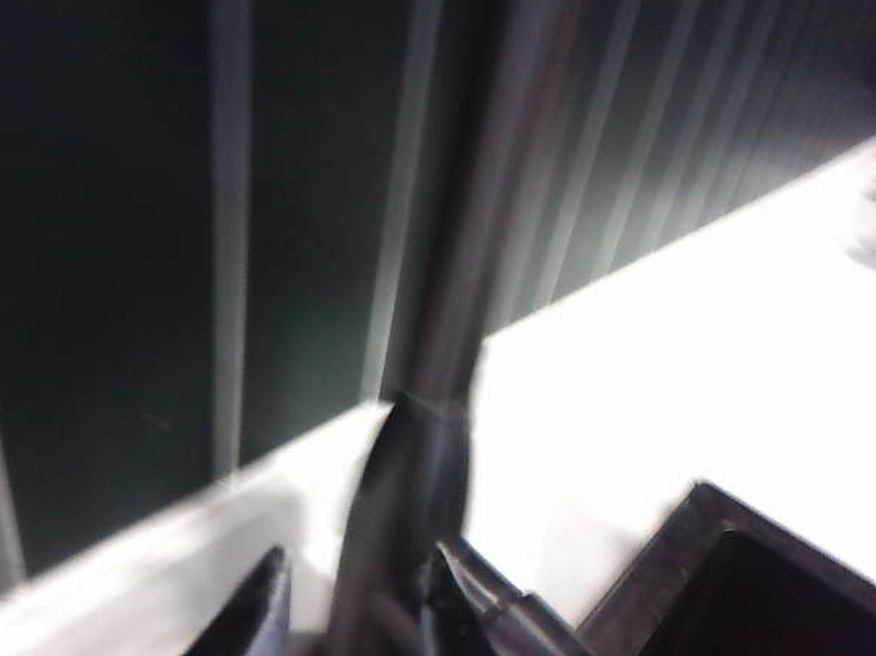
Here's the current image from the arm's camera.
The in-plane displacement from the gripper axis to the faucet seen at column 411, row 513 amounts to 0.005 m to the right and 0.061 m down.
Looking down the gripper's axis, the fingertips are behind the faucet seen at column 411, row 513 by 0.070 m.
